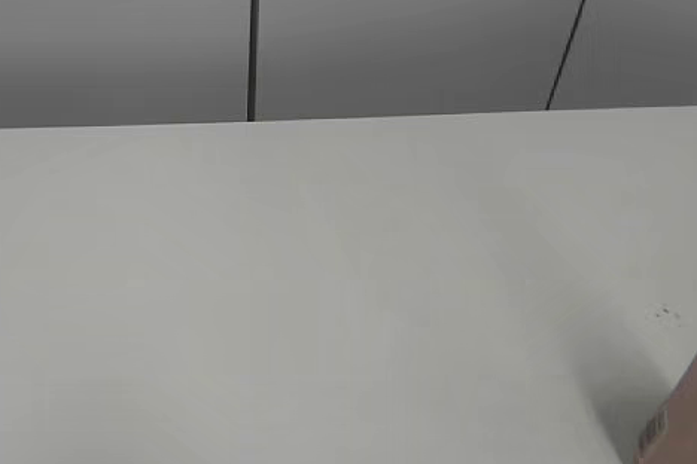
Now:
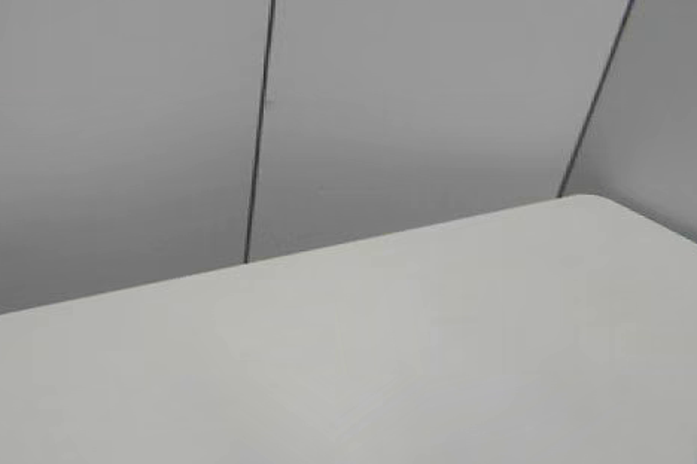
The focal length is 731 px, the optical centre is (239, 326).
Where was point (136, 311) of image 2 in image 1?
[450, 132]
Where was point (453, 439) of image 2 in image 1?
out of view
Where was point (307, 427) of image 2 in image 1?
[576, 233]
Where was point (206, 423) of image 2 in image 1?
[494, 214]
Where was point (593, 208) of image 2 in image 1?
out of view
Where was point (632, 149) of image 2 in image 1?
out of view
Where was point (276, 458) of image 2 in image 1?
[545, 246]
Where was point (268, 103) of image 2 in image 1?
out of view
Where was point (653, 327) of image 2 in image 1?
out of view
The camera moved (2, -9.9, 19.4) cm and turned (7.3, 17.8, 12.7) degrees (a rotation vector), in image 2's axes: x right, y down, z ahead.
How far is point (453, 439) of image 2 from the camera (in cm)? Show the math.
Same point in image 1: out of view, so can't triangulate
Depth by eye ~ 48.2 cm
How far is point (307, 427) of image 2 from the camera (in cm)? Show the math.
Same point in image 1: (576, 233)
Lens distortion: small
Corrected for the turn = (576, 233) rotated by (-7.3, -17.8, -12.7) degrees = (312, 289)
Disparity in y = 289 - 427 = -138 px
Pixels from centre = 289 - 326 = -37 px
Depth = (focal length * move down - pixels from centre * move ahead) / disparity = (731 * (-9.9) - (-37) * 19.4) / (-138) = (-7236.9 - (-717.8)) / (-138) = -6519.1 / (-138) = 47.2 cm
